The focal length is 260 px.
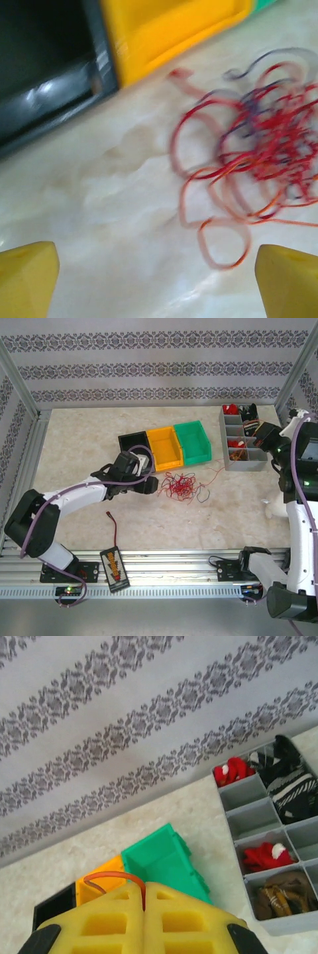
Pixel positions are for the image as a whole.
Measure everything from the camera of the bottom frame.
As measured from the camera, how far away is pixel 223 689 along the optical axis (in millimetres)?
525

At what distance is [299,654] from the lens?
0.491 metres

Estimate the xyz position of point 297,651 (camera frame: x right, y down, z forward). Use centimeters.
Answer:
(24.9, -25.9, 48.7)

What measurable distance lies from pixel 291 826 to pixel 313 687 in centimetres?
31.4

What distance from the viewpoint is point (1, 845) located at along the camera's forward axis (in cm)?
81.1

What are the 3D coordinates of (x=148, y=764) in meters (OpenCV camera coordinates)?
(-0.027, -0.075, 0.637)

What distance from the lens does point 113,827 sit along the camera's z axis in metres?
0.716

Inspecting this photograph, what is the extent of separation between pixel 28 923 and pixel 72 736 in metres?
0.496

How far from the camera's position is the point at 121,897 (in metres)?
0.078

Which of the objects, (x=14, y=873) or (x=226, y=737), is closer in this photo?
(x=226, y=737)

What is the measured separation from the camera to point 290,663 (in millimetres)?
501

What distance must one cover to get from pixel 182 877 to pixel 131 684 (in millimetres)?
387

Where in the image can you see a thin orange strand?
[117,876]

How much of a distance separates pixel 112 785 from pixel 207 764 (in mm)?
247

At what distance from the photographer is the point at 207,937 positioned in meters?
0.059

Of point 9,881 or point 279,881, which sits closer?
point 279,881

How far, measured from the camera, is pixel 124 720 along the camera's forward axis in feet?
1.810

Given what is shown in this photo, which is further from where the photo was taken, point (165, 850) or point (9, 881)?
point (9, 881)
